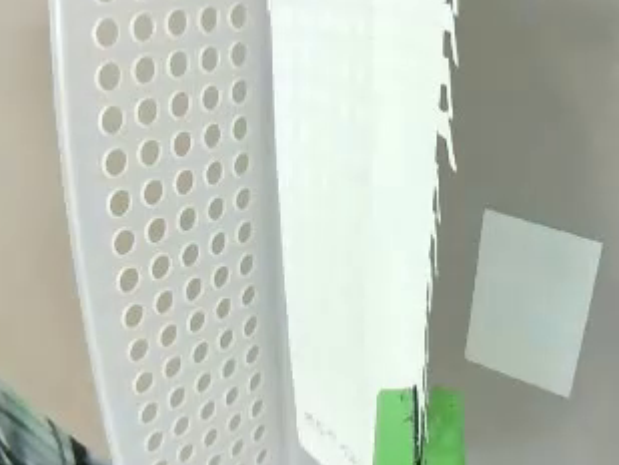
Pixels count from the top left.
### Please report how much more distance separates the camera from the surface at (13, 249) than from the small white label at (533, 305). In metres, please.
Around 0.204 m.

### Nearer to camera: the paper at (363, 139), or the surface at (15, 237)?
The paper at (363, 139).

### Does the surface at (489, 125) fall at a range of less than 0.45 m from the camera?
Yes.

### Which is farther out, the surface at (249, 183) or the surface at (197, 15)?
The surface at (249, 183).

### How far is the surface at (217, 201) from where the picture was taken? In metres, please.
Around 0.233 m.

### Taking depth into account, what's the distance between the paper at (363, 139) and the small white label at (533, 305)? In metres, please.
Around 0.068 m.

